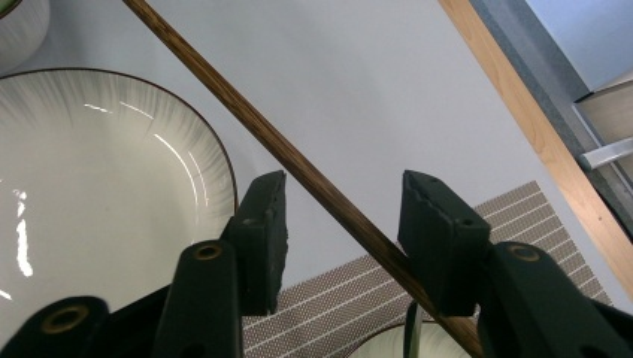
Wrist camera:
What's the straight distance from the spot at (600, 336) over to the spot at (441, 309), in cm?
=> approximately 3.2 centimeters
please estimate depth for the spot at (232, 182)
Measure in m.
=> approximately 0.203 meters
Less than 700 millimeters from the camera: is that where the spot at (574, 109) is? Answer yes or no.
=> no
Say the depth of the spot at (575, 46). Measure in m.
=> approximately 1.402 meters
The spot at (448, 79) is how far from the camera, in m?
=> approximately 0.349 meters
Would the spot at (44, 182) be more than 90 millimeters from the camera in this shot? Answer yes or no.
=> yes
